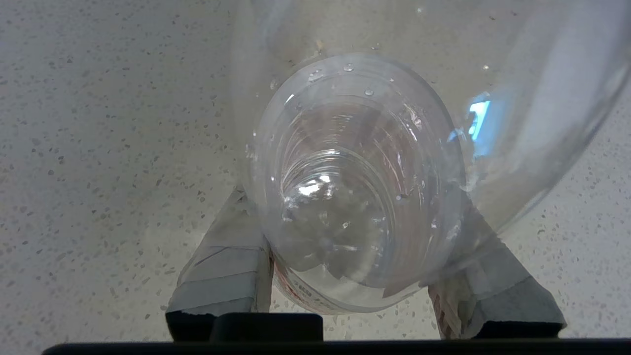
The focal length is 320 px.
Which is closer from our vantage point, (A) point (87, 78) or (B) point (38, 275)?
(B) point (38, 275)

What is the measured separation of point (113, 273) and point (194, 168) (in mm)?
75

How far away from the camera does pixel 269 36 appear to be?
0.25m

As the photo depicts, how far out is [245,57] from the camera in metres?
0.24

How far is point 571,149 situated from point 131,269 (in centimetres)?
31.5

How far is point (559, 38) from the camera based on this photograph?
27.8cm

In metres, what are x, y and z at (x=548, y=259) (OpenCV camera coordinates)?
(0.146, 0.051, 0.197)

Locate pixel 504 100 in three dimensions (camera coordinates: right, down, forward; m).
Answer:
(0.148, -0.062, 0.249)

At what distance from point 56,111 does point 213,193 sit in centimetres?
12.4

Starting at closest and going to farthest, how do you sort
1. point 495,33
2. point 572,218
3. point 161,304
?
1. point 161,304
2. point 572,218
3. point 495,33

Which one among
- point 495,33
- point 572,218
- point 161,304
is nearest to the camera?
point 161,304

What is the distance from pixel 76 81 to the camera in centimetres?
22.1

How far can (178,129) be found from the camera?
0.708 feet

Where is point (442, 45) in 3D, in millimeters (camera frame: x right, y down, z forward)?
(106, -113, 266)

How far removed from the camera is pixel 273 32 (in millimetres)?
249

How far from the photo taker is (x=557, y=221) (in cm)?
21.0

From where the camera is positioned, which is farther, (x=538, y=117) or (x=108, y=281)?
(x=538, y=117)

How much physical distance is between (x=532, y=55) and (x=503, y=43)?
2.6 cm

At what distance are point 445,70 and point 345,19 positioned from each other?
0.09 meters

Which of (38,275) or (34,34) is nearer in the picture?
(38,275)

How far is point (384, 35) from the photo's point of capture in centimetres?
26.2

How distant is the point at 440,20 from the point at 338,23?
0.09 meters

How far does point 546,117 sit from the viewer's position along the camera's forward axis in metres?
0.25
